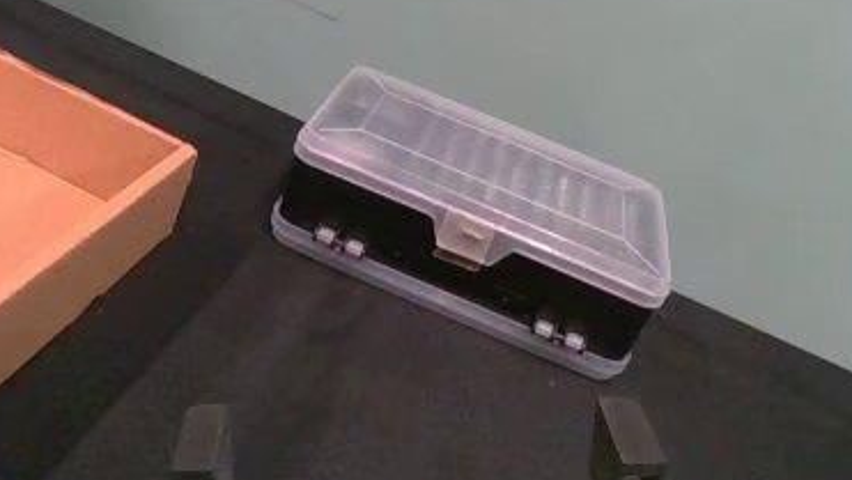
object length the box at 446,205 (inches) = 6.0
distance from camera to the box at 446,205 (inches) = 13.8
